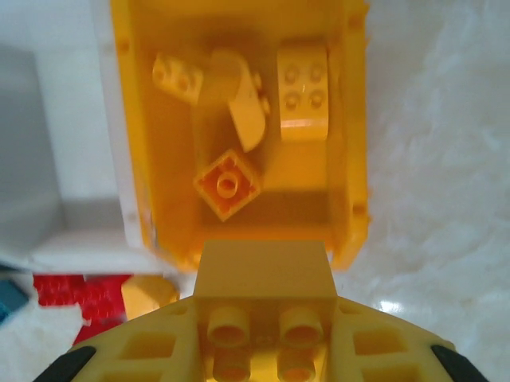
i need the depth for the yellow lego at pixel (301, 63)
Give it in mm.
About 199 millimeters.
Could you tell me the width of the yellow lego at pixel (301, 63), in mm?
31 millimeters wide.
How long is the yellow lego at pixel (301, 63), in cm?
About 6.3 centimeters.
